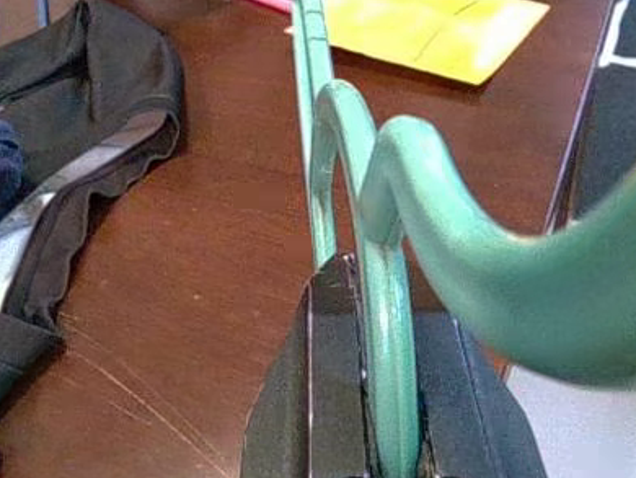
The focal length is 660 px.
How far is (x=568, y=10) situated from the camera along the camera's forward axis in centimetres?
44.2

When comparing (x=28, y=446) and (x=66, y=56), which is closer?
(x=28, y=446)

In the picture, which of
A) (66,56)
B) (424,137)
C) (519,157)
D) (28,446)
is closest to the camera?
(424,137)

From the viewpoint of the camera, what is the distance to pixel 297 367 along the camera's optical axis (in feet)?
0.26

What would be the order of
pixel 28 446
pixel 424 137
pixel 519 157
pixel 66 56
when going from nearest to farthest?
pixel 424 137, pixel 28 446, pixel 519 157, pixel 66 56

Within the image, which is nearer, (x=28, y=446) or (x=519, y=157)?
(x=28, y=446)

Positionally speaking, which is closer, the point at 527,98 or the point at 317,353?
the point at 317,353

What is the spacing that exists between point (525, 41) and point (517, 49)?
0.044ft

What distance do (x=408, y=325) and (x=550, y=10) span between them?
17.05 inches

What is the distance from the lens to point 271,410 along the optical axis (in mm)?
77

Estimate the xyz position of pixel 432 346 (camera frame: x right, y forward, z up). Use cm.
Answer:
(1.3, 7.8, -1.2)

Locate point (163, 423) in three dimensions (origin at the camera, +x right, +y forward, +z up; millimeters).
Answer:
(-57, 253, -67)

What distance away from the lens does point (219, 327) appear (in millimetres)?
281

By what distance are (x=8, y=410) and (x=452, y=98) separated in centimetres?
27.2

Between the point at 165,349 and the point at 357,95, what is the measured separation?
0.677 ft

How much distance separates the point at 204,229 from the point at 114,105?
0.13m

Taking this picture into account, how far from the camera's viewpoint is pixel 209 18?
1.641 feet

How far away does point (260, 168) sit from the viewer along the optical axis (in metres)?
0.35

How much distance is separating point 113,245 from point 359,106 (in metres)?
0.26

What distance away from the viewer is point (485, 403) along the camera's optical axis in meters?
0.07

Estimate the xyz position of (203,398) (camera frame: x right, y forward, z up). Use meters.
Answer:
(-0.043, 0.258, -0.059)

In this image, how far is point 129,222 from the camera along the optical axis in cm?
33.6

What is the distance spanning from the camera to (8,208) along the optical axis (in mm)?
341
